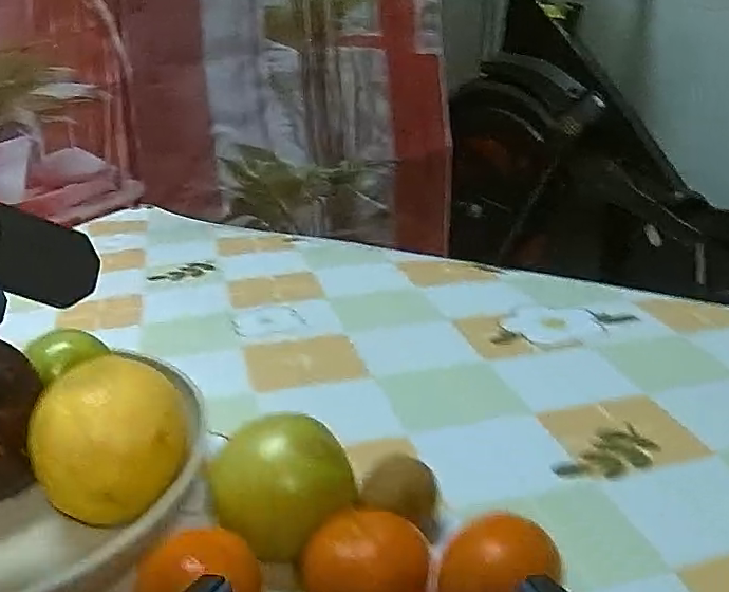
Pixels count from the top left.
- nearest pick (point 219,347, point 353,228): point 219,347
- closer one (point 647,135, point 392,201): point 647,135
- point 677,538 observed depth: 239 mm
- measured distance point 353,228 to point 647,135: 469 mm
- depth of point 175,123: 1067 mm
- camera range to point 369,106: 1201 mm
